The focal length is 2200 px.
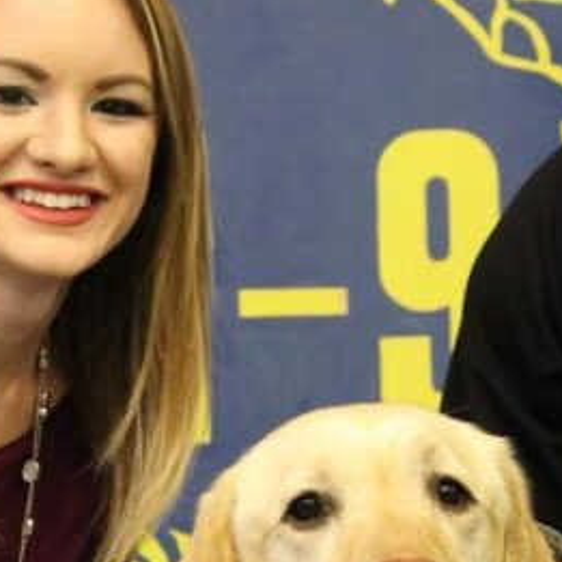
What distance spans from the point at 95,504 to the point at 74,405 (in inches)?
4.5

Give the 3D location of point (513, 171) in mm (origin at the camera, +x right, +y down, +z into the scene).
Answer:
(342, -162, 3234)

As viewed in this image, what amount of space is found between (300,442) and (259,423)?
1.17m

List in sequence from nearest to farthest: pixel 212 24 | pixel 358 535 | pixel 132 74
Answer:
pixel 358 535 < pixel 132 74 < pixel 212 24

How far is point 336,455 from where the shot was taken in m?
2.05

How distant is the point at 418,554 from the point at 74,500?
0.65m

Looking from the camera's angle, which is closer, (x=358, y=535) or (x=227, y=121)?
(x=358, y=535)

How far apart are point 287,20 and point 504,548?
134 centimetres

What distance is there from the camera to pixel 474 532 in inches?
81.2

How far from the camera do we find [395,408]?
2130mm

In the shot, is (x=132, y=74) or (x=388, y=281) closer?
(x=132, y=74)

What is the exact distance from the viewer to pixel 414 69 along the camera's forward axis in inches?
128

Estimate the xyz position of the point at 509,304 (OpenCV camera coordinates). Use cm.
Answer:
(27, 3, 256)

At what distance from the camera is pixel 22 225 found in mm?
2261

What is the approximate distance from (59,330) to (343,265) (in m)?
0.79

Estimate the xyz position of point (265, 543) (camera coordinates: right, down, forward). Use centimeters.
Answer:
(-1, 24, 205)

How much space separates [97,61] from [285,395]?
1044mm

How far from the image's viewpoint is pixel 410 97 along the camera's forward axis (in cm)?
324

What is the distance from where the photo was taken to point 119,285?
8.27ft

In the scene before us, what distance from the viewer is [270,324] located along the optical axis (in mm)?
3243

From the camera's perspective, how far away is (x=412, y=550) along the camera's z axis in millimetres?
1922

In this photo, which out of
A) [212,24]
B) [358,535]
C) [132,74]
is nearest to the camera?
[358,535]
